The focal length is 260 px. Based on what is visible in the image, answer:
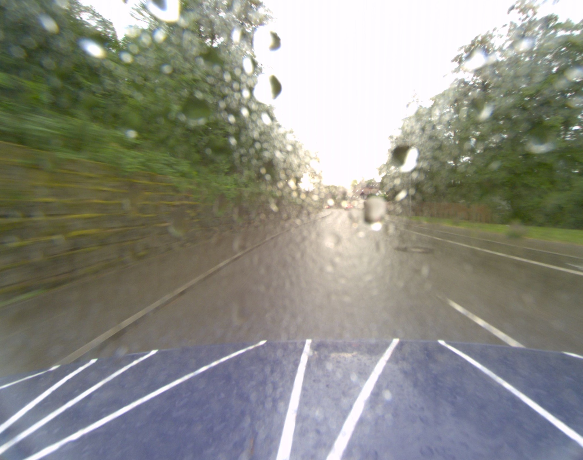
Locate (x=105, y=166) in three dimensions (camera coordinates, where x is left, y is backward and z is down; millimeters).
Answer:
(4975, -7242, -1728)

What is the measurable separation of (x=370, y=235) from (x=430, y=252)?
610cm

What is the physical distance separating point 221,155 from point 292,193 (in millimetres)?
11134

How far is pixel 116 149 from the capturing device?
9580mm

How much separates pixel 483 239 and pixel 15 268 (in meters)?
15.8

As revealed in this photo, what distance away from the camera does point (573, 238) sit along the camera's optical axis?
34.0 feet

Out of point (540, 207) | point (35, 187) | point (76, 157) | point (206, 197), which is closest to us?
point (35, 187)

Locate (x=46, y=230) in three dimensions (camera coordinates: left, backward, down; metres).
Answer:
(4.64, -5.30, -0.02)

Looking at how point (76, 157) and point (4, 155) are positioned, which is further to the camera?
point (76, 157)

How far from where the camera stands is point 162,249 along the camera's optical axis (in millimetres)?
8565

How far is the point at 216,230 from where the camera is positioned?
41.6 ft

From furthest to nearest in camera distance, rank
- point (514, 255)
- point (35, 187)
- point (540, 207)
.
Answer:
1. point (540, 207)
2. point (514, 255)
3. point (35, 187)

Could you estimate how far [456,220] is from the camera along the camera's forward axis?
27.3m

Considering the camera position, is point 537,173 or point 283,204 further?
point 283,204

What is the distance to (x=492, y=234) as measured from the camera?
42.4ft

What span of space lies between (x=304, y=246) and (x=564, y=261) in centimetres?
877

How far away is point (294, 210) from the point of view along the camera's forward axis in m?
29.3

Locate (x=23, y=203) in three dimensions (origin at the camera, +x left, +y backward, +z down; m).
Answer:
(4.96, -5.15, -0.52)

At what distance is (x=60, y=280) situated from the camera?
533cm

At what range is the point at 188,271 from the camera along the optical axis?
22.2 ft

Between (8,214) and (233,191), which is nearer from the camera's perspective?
(8,214)

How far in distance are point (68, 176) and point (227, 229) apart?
7.79 m

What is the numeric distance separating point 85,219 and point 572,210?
20369 millimetres
